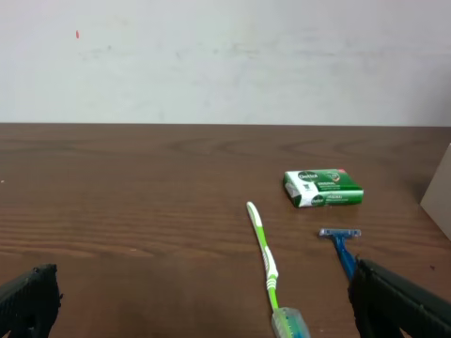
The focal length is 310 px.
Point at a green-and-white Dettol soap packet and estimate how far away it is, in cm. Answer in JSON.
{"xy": [318, 188], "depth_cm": 38.3}
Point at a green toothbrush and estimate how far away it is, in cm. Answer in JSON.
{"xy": [293, 322], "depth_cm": 24.7}
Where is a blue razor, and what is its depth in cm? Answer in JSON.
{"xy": [337, 235], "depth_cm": 33.9}
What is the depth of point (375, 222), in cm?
37.0
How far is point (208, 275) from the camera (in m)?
0.299
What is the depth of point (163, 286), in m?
0.287
